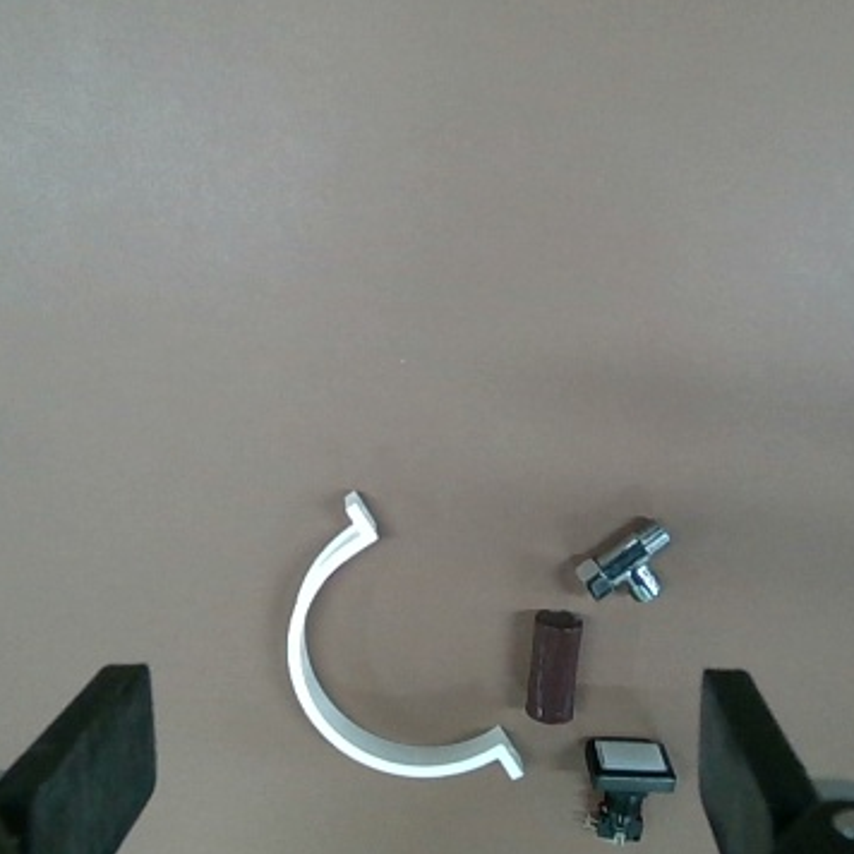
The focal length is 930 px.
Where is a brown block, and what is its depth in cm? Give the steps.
Location: (552, 663)
Edges: (547, 723), (559, 611)
Apparent span = sqrt((559 - 547)**2 + (723 - 611)**2) = 113 px
Actual span ~ 6.7 cm
Distance = focal length * actual span / apparent span = 930 * 6.7 / 113 = 55.1 cm
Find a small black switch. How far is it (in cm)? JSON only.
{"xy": [629, 768], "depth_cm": 56.0}
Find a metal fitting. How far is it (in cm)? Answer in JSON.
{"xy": [622, 557], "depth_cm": 55.3}
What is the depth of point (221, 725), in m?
0.563
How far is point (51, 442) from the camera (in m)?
0.535
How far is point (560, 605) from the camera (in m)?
0.571
